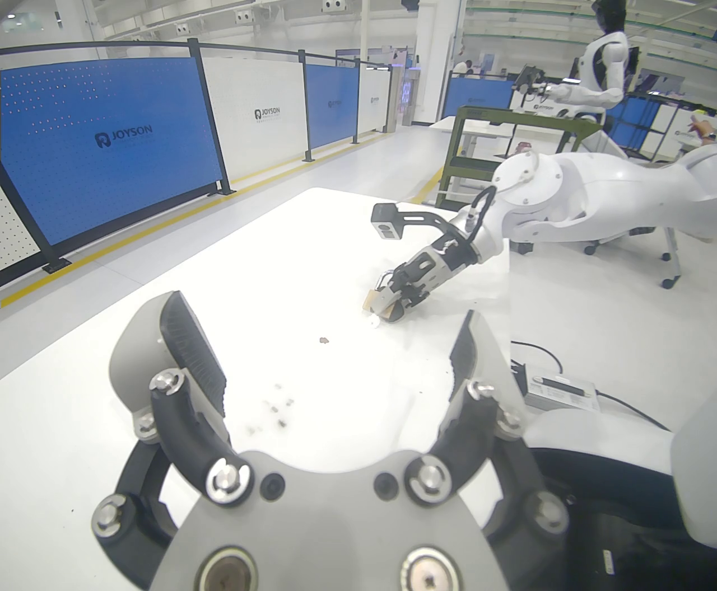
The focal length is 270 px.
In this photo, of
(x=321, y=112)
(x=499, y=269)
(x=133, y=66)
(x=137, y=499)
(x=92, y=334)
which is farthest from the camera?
(x=321, y=112)

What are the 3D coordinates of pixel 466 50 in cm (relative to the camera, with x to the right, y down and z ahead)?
(208.6, -404.5, 407.2)

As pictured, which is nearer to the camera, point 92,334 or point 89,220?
point 92,334

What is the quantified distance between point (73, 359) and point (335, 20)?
5724 millimetres

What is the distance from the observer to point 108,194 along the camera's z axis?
1.689m

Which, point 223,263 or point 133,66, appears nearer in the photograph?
point 223,263

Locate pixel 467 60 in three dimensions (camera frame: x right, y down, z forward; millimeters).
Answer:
(2114, -3906, 4135)

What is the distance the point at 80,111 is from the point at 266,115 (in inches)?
65.27

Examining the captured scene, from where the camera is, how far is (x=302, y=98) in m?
2.999

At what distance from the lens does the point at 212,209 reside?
2.235 metres

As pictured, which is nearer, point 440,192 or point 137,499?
point 137,499

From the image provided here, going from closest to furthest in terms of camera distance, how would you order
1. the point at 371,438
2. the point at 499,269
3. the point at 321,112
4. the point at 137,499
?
the point at 137,499 < the point at 371,438 < the point at 499,269 < the point at 321,112

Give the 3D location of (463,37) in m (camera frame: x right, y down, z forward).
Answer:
(2.009, -4.199, 3.998)

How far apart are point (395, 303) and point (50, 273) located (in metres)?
2.135

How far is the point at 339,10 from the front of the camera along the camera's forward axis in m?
3.844

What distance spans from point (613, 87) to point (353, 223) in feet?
6.977

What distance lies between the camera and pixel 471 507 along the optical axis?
0.229m

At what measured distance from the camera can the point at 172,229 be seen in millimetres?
1940

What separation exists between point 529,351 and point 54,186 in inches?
103.98

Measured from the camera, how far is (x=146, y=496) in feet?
0.220

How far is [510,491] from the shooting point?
6.7cm

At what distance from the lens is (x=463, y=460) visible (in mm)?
62

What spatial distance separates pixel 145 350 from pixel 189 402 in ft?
0.070
